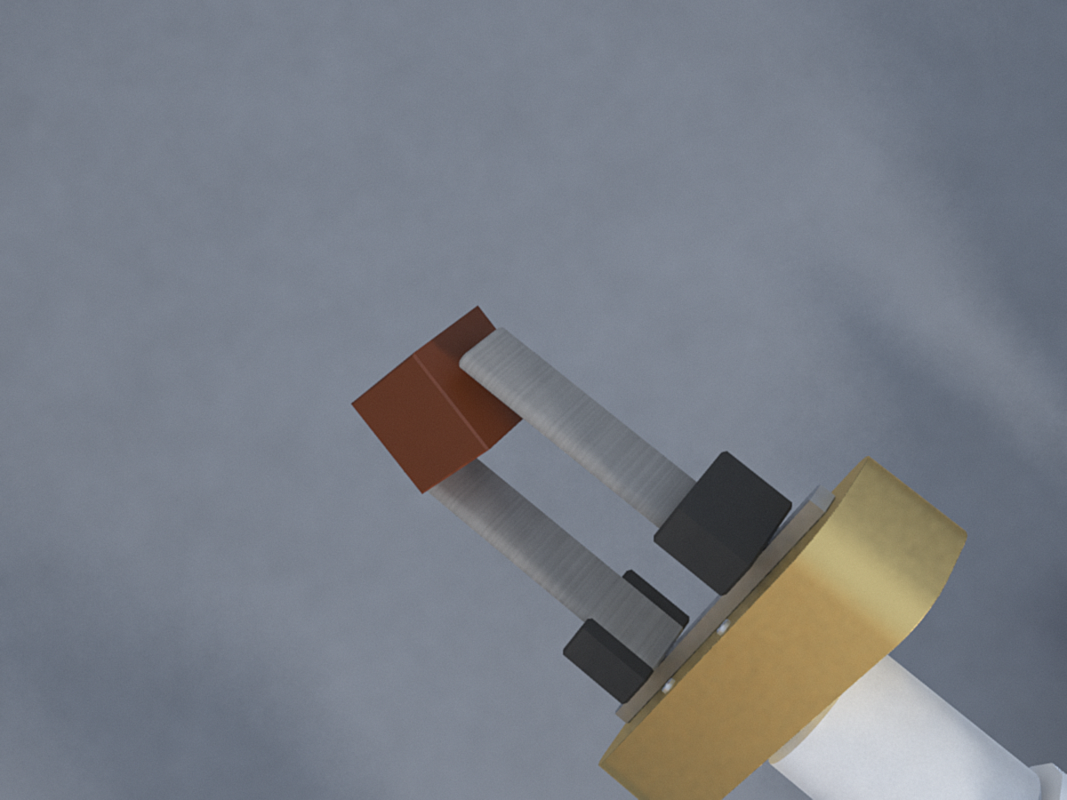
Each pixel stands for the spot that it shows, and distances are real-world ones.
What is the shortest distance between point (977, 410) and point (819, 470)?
0.107 metres

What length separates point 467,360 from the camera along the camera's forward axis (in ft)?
1.219

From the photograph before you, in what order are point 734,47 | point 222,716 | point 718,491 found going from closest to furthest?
point 718,491 < point 222,716 < point 734,47

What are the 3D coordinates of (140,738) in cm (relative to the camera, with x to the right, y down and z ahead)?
(-23.1, 19.9, 74.0)

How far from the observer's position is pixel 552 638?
752 mm

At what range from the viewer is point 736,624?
1.137 ft

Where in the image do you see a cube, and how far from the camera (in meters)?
(437,406), 0.377 meters

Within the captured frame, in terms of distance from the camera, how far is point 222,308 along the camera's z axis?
786 millimetres

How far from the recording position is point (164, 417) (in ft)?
2.539

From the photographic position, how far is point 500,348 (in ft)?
1.245

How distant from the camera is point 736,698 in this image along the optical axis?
1.179 feet

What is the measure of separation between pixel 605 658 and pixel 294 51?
1.818 feet

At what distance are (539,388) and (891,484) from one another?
0.104m

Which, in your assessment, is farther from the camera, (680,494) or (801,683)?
(680,494)

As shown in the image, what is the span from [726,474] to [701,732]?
7.8 centimetres

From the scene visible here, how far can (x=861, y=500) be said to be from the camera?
0.332 metres

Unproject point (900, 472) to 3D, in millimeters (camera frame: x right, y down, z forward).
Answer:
(225, 44, 771)

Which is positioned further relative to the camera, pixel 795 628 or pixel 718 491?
pixel 718 491
